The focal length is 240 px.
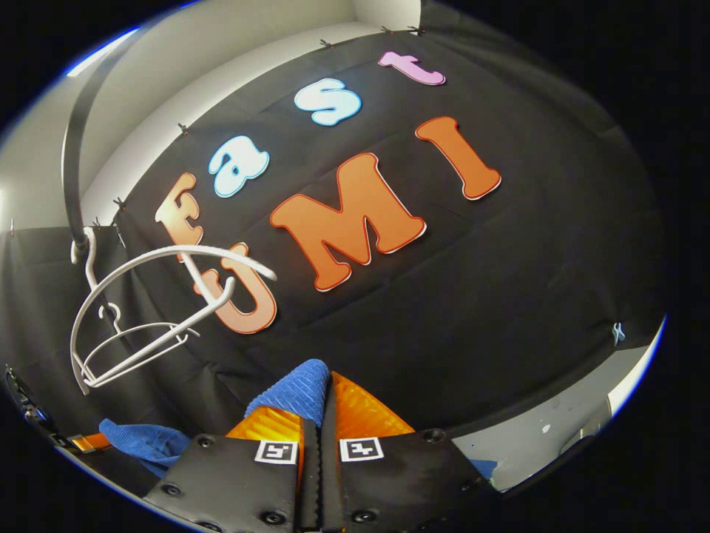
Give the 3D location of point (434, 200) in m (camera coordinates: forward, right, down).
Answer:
(0.619, 0.229, -0.206)

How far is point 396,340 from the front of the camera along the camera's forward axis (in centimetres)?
66.8

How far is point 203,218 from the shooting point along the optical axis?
2.261 ft

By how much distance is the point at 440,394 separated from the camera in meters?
0.69

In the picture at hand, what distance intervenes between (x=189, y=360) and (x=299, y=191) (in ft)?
2.54

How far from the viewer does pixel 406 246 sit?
63.9 cm

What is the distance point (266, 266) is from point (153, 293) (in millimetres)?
483

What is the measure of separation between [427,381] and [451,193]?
0.66 meters

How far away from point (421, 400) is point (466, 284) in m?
0.48

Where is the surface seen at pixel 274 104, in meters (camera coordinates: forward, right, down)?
(0.646, -0.260, -0.692)

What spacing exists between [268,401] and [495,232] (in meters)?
0.72

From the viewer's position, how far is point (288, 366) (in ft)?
2.34

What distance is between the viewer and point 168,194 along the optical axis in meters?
0.67

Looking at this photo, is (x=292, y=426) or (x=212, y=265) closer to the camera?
(x=292, y=426)

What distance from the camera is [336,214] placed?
2.112ft

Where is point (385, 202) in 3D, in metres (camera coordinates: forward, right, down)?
(0.630, 0.089, -0.198)

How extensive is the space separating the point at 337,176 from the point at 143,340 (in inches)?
37.17

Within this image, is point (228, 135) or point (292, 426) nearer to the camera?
point (292, 426)

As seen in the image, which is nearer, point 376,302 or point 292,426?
point 292,426

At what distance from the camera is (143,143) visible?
0.71 meters

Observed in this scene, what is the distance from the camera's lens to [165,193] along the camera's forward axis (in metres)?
0.68
